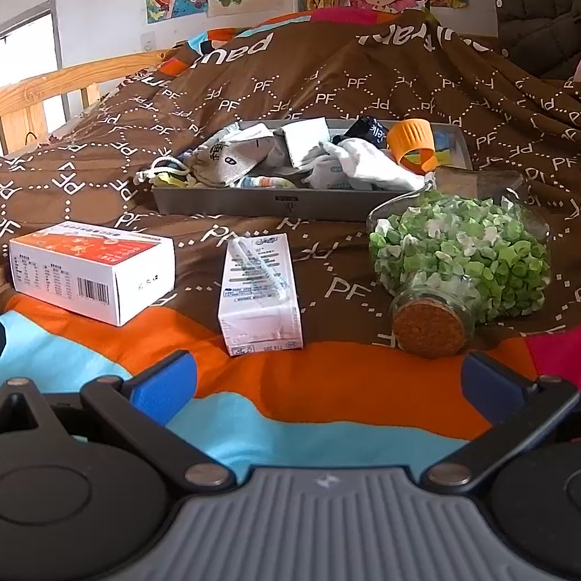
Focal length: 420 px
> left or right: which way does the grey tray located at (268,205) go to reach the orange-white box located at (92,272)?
left
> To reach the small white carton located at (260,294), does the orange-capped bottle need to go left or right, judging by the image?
left
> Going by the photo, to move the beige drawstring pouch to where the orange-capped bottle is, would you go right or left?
right
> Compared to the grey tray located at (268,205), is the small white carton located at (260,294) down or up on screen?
down
